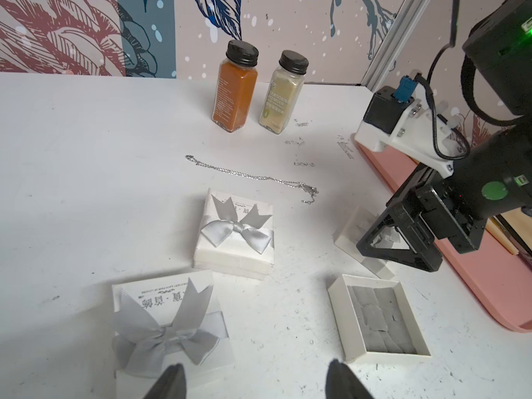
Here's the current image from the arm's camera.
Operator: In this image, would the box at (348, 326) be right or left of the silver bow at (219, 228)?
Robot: Right
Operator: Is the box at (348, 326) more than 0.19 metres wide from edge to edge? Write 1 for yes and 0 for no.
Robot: 0
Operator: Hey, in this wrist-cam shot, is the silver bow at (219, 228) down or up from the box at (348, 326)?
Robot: Up
